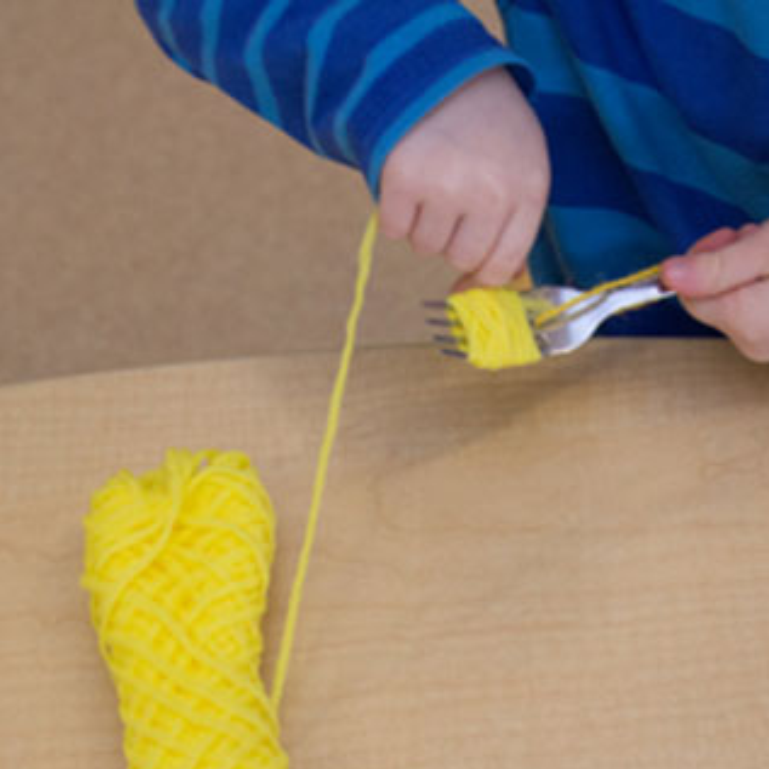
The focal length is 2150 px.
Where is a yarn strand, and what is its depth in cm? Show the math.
Pixel: (323, 466)
Opposite edges: (275, 714), (372, 214)
Size in the image = √((372 − 275)² + (714 − 214)²) = 509 px
Real size ≈ 20.4 cm
Depth = focal length × real size ÷ size in the image = 2150 × 20.4 ÷ 509 = 86.2 cm
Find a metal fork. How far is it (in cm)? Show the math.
Pixel: (571, 319)
Opposite edges: (433, 338), (673, 294)
Size in the image = √((673 − 433)² + (338 − 294)²) = 244 px
Real size ≈ 10.2 cm
Depth = focal length × real size ÷ size in the image = 2150 × 10.2 ÷ 244 = 89.9 cm
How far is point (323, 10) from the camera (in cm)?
89.1
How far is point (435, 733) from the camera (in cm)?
83.0
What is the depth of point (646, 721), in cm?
83.4
